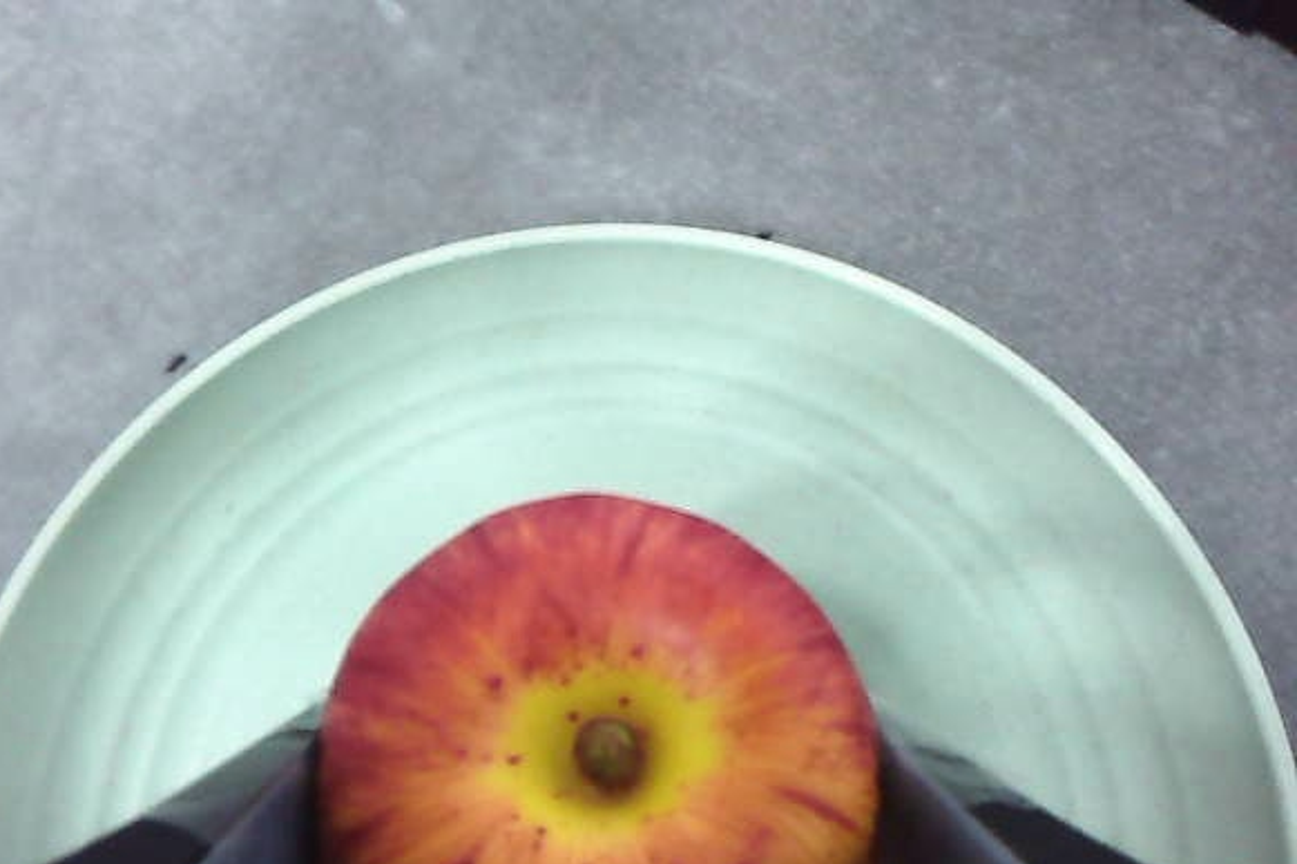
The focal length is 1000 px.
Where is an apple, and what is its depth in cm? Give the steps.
Pixel: (599, 735)
Opposite edges: (320, 783), (876, 783)
Size in the image = 876 − 320 = 556 px
True size ≈ 6.2 cm
Depth = focal length × true size / size in the image = 1000 × 6.2 / 556 = 11.2 cm
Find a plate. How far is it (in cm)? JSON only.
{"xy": [1025, 603], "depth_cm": 17.0}
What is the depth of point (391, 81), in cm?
22.4
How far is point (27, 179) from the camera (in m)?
0.224
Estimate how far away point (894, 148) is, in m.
0.207
